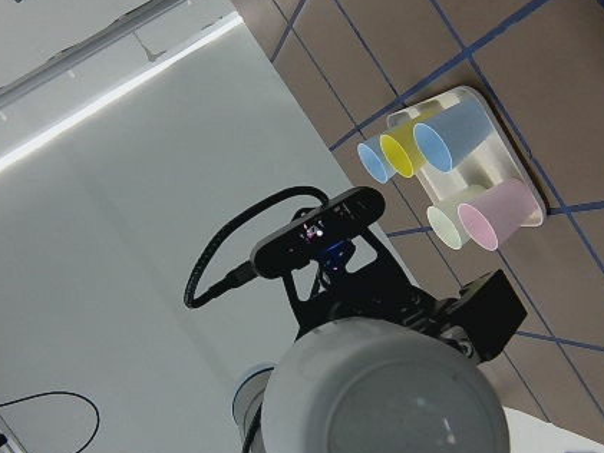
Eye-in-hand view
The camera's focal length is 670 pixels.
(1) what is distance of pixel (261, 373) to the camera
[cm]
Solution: 62.1 centimetres
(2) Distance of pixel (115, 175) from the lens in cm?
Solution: 251.9 centimetres
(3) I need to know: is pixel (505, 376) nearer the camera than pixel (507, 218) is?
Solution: No
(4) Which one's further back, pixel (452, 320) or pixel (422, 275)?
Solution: Pixel (422, 275)
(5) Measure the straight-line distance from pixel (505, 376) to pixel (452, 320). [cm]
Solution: 121.5 centimetres
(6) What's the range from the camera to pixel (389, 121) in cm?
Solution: 113.3 centimetres
